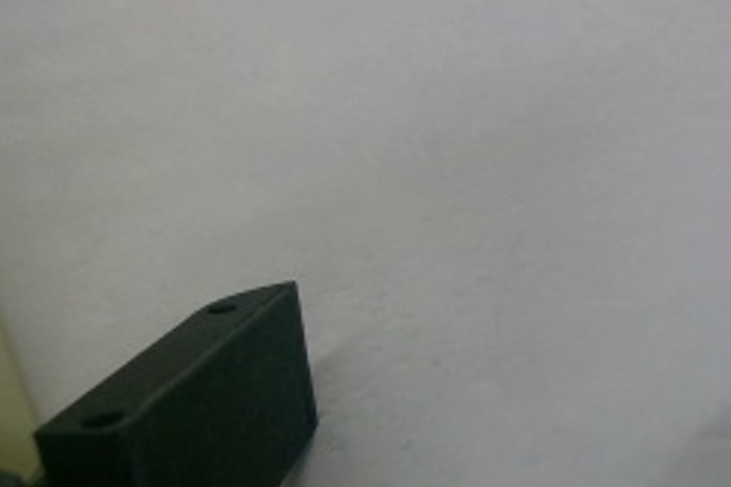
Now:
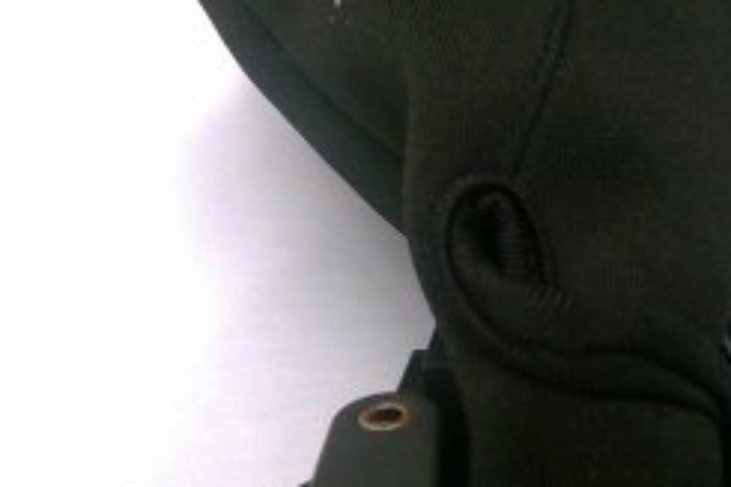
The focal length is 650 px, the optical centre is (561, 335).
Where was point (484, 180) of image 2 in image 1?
out of view
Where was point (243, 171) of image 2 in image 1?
out of view
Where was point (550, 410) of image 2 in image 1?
out of view
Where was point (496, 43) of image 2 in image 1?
out of view
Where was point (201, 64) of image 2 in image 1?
out of view
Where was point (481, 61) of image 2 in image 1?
out of view
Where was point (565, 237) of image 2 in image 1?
out of view
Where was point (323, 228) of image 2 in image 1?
out of view
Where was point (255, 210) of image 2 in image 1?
out of view
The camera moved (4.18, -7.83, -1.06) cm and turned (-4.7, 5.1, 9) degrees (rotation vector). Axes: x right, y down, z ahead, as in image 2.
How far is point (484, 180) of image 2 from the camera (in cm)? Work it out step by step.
Match in image 1: out of view, so can't triangulate
Depth: about 6.9 cm
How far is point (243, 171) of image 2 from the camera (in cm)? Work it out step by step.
Match in image 1: out of view, so can't triangulate
Depth: about 15.3 cm
